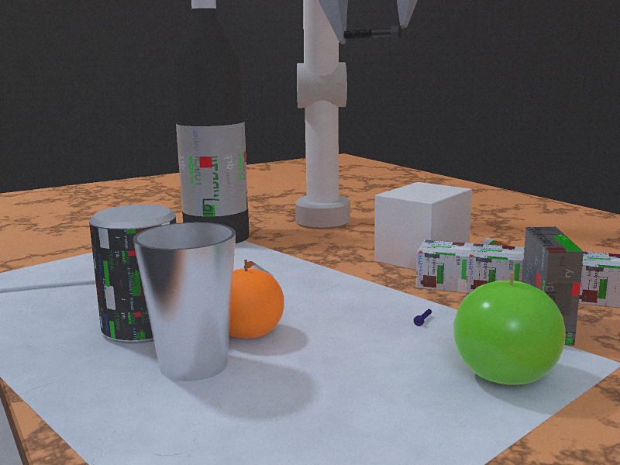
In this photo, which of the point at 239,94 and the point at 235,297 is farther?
the point at 239,94

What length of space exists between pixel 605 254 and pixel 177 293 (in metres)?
0.439

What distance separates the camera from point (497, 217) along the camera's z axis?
999 mm

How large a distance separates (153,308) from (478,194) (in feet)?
2.500

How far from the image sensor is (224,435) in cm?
45.2

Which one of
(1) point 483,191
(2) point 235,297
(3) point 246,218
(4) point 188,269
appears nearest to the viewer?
(4) point 188,269

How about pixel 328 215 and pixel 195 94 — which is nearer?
pixel 195 94

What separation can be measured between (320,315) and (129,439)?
246mm

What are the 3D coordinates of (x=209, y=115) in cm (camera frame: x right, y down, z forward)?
(-12.3, -14.4, 83.3)

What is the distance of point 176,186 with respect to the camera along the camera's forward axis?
1261 millimetres

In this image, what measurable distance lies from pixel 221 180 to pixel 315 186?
0.152 m

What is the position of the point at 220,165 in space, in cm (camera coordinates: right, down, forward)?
(-11.3, -8.4, 85.2)

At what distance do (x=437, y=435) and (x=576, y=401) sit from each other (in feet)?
0.381

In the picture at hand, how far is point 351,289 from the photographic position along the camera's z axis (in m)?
0.715

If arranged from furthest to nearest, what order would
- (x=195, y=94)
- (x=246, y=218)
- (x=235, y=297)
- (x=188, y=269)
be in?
1. (x=246, y=218)
2. (x=195, y=94)
3. (x=235, y=297)
4. (x=188, y=269)

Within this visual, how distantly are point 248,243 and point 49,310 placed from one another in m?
0.285

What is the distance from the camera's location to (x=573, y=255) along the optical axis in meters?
0.554

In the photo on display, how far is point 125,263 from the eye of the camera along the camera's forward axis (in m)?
0.570

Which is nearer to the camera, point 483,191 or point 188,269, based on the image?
point 188,269

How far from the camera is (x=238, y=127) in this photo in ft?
2.816

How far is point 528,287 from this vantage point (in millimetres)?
503

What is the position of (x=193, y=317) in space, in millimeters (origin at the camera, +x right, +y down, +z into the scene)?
(-87, 63, 506)

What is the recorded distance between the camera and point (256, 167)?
1437mm
